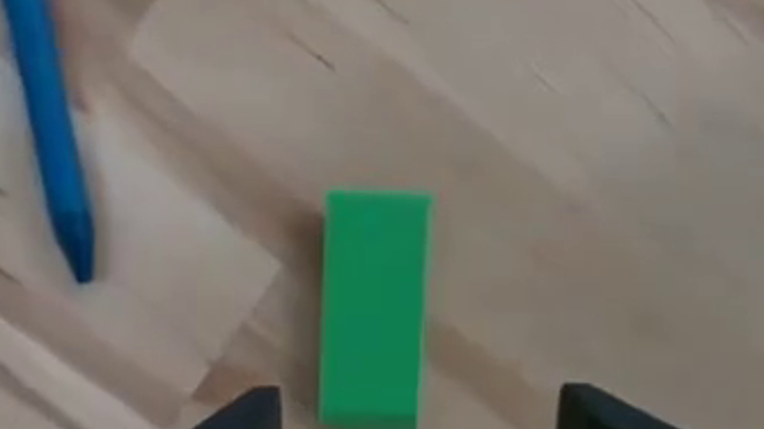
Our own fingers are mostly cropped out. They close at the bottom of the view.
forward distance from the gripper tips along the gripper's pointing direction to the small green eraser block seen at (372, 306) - 0.04 metres
